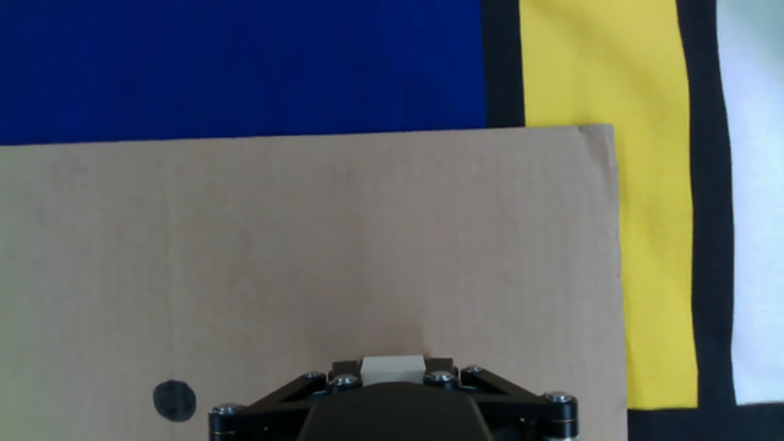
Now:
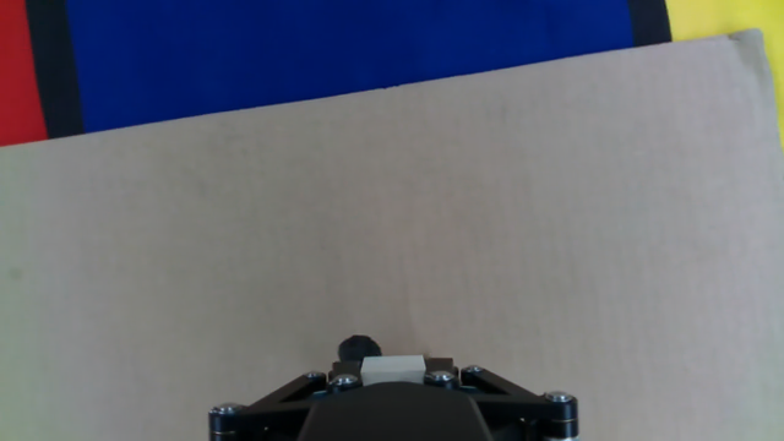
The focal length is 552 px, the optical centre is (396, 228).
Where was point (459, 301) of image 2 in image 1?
[282, 360]
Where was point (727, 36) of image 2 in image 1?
[577, 127]
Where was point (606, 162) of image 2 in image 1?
[444, 238]
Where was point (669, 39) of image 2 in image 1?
[522, 124]
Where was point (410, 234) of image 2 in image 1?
[241, 287]
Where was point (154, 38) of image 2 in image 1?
[11, 60]
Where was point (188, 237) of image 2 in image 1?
[15, 263]
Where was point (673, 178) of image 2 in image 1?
[507, 261]
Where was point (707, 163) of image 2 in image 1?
[542, 251]
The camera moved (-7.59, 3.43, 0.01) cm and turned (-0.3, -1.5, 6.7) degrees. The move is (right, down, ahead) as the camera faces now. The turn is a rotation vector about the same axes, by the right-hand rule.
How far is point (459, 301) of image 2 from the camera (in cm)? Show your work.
Match in image 1: (282, 360)
Lens distortion: small
With the camera's turn undone = (282, 360) rotated by (0.3, 1.5, -6.7) degrees = (313, 368)
Shift in x = 313 − 459 = -146 px
Pixels from centre = 313 − 396 = -83 px
Depth = (focal length × move right − pixels from centre × move ahead) / shift = (552 × (-7.59) − (-83) × 0.01) / (-146) = (-4189.68 − (-0.83)) / (-146) = -4188.85 / (-146) = 28.7 cm
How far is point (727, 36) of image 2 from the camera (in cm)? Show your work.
Match in image 1: (577, 127)
Lens distortion: small
With the camera's turn undone = (577, 127) rotated by (0.3, 1.5, -6.7) degrees = (580, 102)
Shift in x = 580 − 727 = -147 px
Pixels from centre = 580 − 396 = 184 px
Depth = (focal length × move right − pixels from centre × move ahead) / shift = (552 × (-7.59) − 184 × 0.01) / (-147) = (-4189.68 − 1.84) / (-147) = -4191.52 / (-147) = 28.5 cm
